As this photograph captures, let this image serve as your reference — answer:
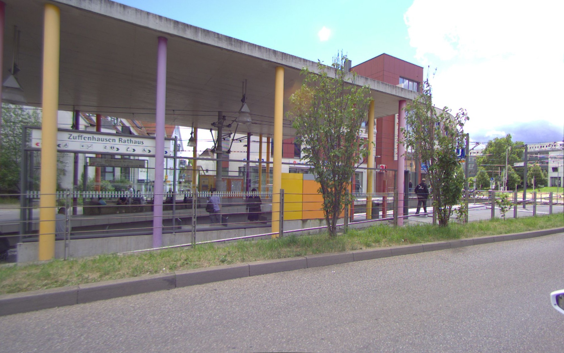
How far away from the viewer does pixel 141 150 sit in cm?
781

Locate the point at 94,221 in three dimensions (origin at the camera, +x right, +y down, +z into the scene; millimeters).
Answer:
(-9879, 2147, 15082)

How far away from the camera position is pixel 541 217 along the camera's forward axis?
39.7 feet

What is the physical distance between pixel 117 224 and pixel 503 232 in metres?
17.6

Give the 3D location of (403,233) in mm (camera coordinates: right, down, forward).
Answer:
(2804, 1237, 6807)

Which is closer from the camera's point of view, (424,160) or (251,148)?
(424,160)

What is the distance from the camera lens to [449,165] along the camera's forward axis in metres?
8.34

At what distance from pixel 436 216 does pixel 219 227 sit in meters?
6.41

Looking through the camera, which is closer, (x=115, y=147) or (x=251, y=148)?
(x=115, y=147)

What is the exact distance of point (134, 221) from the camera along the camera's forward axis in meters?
16.7

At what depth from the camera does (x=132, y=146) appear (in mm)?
7638

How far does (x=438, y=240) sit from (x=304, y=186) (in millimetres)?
4772

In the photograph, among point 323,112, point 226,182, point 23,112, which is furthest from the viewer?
point 23,112

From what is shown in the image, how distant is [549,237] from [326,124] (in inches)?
314

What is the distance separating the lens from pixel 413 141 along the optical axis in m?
8.71

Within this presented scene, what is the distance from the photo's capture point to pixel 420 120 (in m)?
8.59

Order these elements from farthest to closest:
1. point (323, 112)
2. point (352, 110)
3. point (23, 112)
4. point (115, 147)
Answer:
point (23, 112), point (115, 147), point (323, 112), point (352, 110)

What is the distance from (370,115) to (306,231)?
5523mm

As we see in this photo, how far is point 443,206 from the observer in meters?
8.33

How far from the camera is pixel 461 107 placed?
317 inches

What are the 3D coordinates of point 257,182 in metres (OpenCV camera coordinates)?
(-2.03, 0.31, 22.15)

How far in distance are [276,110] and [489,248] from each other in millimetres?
6586

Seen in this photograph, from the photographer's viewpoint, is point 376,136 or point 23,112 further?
point 376,136
